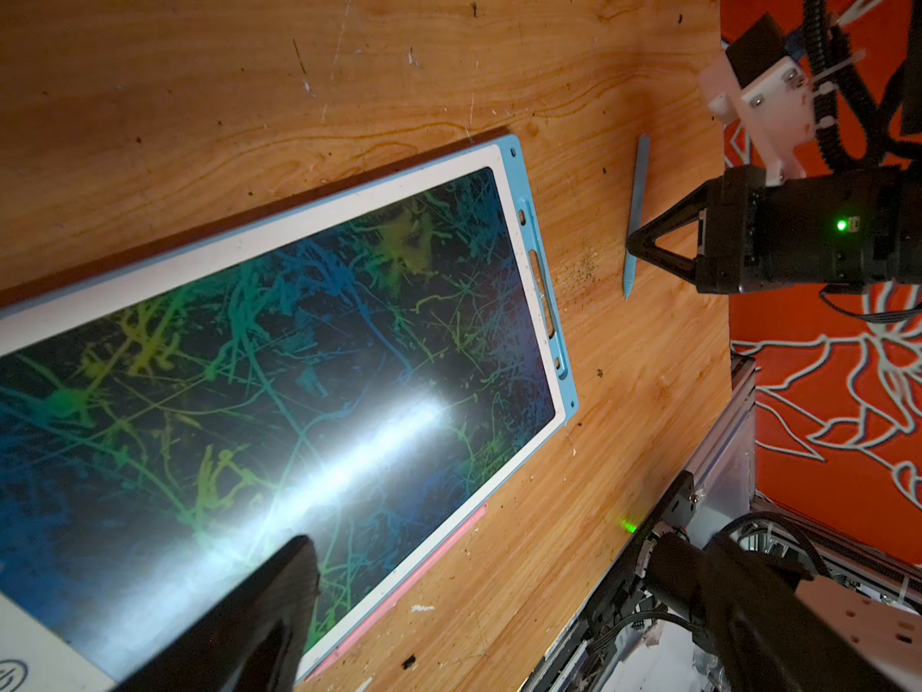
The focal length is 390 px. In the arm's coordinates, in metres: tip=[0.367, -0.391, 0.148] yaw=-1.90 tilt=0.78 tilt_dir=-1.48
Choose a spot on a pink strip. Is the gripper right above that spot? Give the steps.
Pink strip: pixel (386, 606)
Spot straight below the gripper: (339, 415)
Offset right in the image ≈ 0.019 m
Offset up in the image ≈ -0.114 m
Image right, in the arm's axes = (cos(yaw), sin(yaw)) = (cos(-1.90), sin(-1.90)) = (-0.323, -0.946)
Image up, in the arm's axes = (-sin(yaw), cos(yaw)) = (0.946, -0.323)
Move = offset right × image right + offset up × image up = 0.019 × (-0.323, -0.946) + (-0.114) × (0.946, -0.323) = (-0.114, 0.019) m
Goal = tip + move = (0.367, -0.391) + (-0.114, 0.019) = (0.253, -0.372) m
Length of the move = √((-0.114)² + 0.019²) = 0.116 m
Lined up (within 0.02 m)? 0.116 ≥ 0.02, so no
